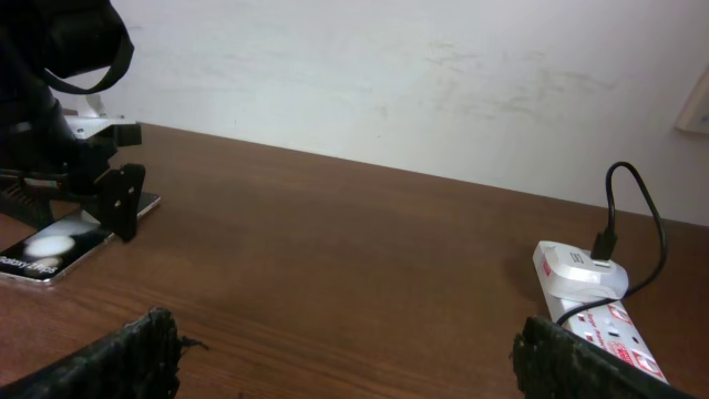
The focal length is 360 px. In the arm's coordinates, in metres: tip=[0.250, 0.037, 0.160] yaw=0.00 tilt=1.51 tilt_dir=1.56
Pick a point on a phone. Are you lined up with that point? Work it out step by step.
Phone: pixel (38, 261)
Spot straight below the gripper: below the image
Gap right in the image ≈ -0.284 m
Gap up in the image ≈ 0.200 m
Image right, in the arm's axes = (cos(yaw), sin(yaw)) = (cos(0.00), sin(0.00)) = (1.000, 0.000)
Image up, in the arm's axes = (-sin(yaw), cos(yaw)) = (0.000, 1.000)
Move = gap right · image right + gap up · image up = -0.284 · (1.000, 0.000) + 0.200 · (0.000, 1.000) = (-0.284, 0.200) m
Target = tip + move = (0.250, 0.037) + (-0.284, 0.200) = (-0.034, 0.237) m
Distance to move = √((-0.284)² + 0.200²) = 0.347 m
Lined up (within 0.02 m)? 0.347 ≥ 0.02, so no
